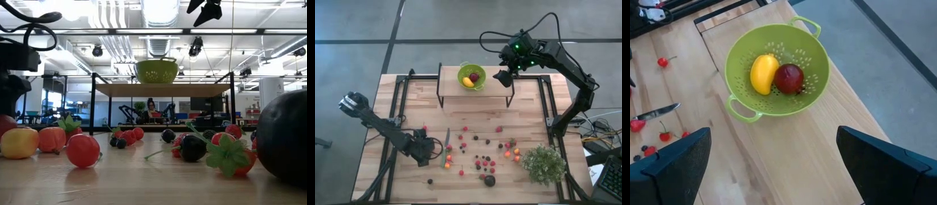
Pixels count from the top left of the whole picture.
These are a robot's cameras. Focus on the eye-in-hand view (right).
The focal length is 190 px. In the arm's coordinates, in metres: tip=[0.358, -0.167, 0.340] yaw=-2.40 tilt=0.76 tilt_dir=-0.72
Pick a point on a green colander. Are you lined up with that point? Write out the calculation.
Green colander: pixel (744, 54)
Spot straight below the gripper: (780, 167)
Offset right in the image ≈ -0.053 m
Offset up in the image ≈ 0.173 m
Image right, in the arm's axes = (cos(yaw), sin(yaw)) = (cos(-2.40), sin(-2.40)) = (-0.737, -0.675)
Image up, in the arm's axes = (-sin(yaw), cos(yaw)) = (0.675, -0.737)
Move = offset right × image right + offset up × image up = -0.053 × (-0.737, -0.675) + 0.173 × (0.675, -0.737) = (0.156, -0.092) m
Target = tip + move = (0.358, -0.167) + (0.156, -0.092) = (0.514, -0.259) m
Length of the move = √(0.156² + (-0.092)²) = 0.181 m
Lined up (within 0.02 m)? 0.181 ≥ 0.02, so no
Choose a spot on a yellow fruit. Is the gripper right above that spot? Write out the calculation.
Yellow fruit: pixel (763, 74)
Spot straight below the gripper: (780, 167)
Offset right in the image ≈ -0.022 m
Offset up in the image ≈ 0.136 m
Image right, in the arm's axes = (cos(yaw), sin(yaw)) = (cos(-2.40), sin(-2.40)) = (-0.737, -0.675)
Image up, in the arm's axes = (-sin(yaw), cos(yaw)) = (0.675, -0.737)
Move = offset right × image right + offset up × image up = -0.022 × (-0.737, -0.675) + 0.136 × (0.675, -0.737) = (0.108, -0.085) m
Target = tip + move = (0.358, -0.167) + (0.108, -0.085) = (0.466, -0.252) m
Length of the move = √(0.108² + (-0.085)²) = 0.137 m
Lined up (within 0.02 m)? 0.137 ≥ 0.02, so no
